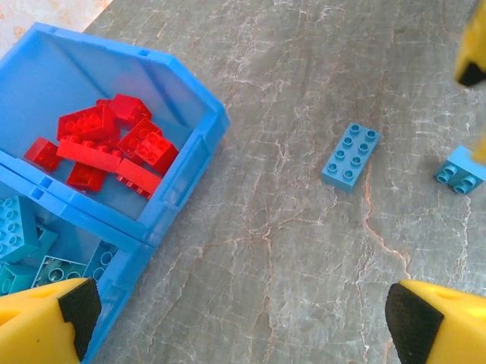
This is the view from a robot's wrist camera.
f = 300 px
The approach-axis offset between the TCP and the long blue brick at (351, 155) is 201 mm.
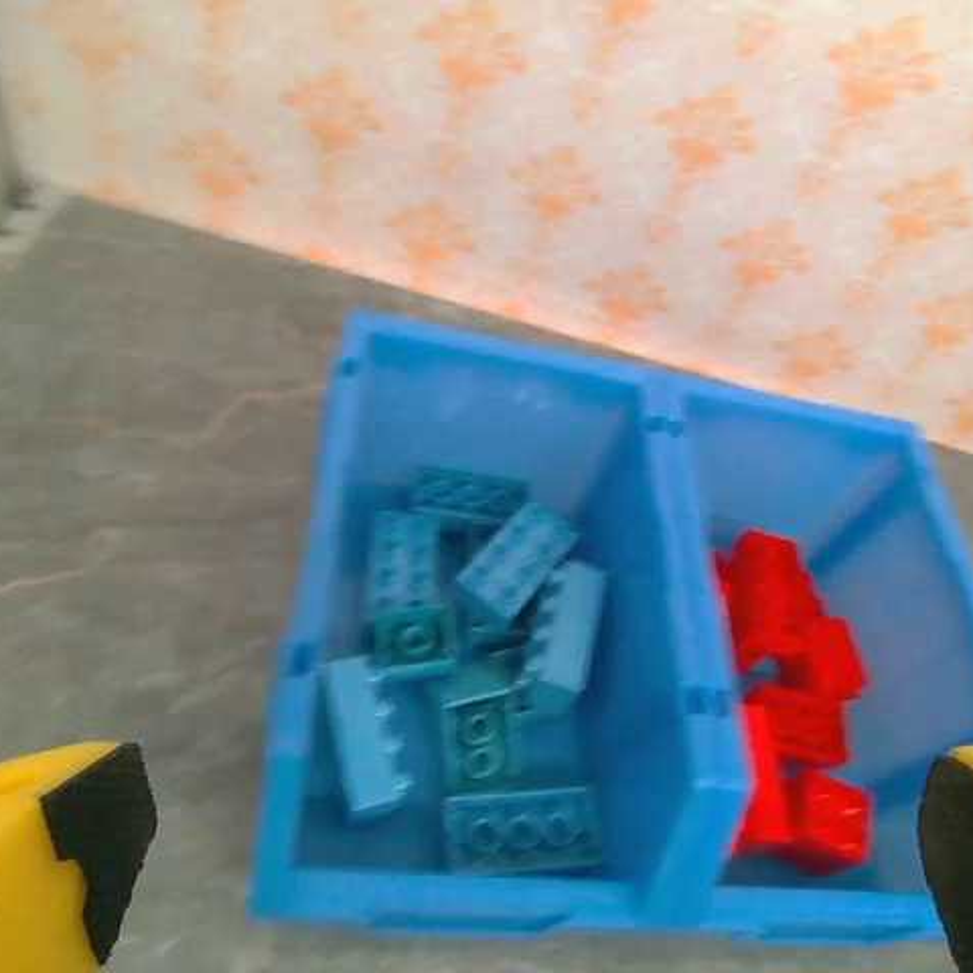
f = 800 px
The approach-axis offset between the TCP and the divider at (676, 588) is 200 mm.
